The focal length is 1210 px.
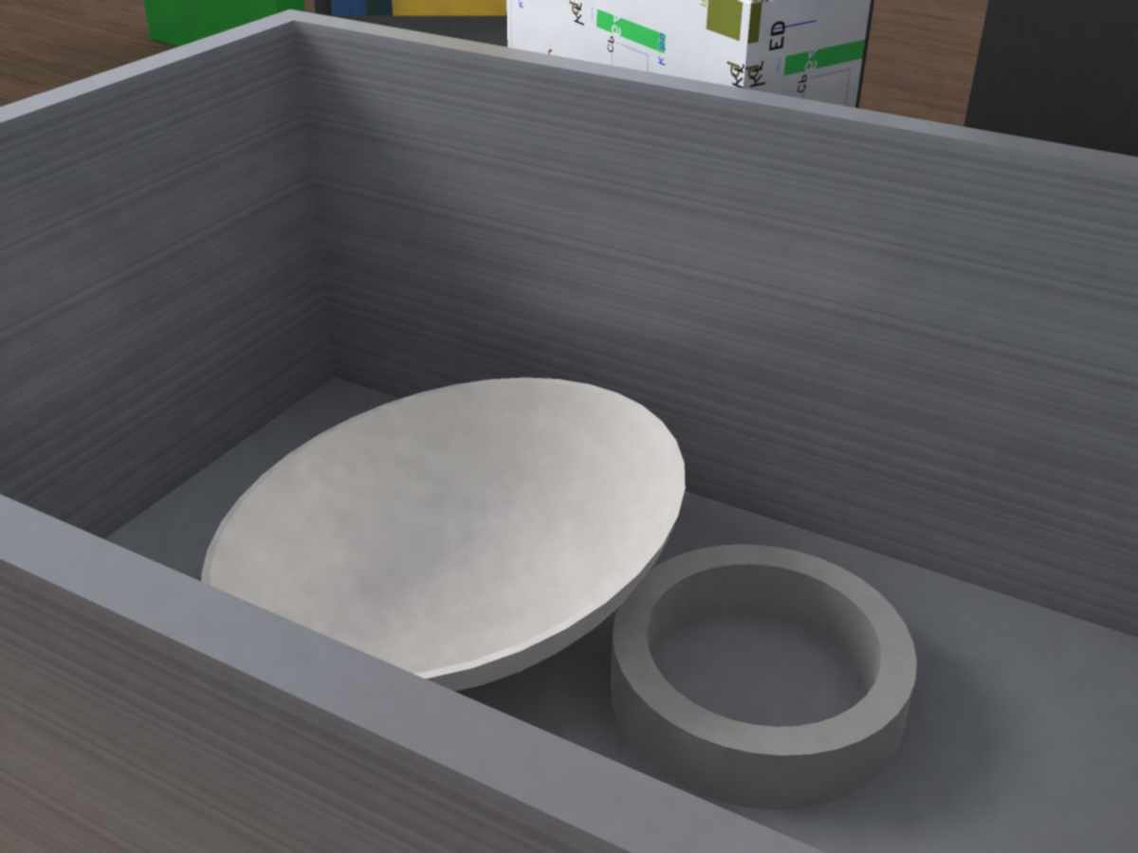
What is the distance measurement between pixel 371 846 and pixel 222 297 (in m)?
0.34

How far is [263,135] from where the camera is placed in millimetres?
487

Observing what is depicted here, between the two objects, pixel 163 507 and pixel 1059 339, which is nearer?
pixel 1059 339

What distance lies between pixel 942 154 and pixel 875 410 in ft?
0.33

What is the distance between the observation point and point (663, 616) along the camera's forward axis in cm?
41.9

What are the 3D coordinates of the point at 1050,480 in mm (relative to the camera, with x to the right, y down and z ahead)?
(167, 19, 419)

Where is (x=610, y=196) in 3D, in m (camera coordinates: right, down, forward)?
(0.015, -0.086, 0.451)

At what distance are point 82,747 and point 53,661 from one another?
0.84 inches

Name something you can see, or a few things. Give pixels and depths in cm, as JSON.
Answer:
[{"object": "bowl", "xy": [459, 525], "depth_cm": 46.5}]

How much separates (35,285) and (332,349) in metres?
0.17

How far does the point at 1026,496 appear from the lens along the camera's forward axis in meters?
0.43

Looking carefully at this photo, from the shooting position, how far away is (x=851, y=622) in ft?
1.36

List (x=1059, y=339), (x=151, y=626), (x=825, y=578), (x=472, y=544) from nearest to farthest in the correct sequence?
(x=151, y=626)
(x=1059, y=339)
(x=825, y=578)
(x=472, y=544)

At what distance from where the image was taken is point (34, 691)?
8.71 inches

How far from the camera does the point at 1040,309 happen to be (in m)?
0.39

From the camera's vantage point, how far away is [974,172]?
38.0 cm

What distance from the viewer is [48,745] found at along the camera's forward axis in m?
0.23

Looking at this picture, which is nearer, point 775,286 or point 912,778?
point 912,778
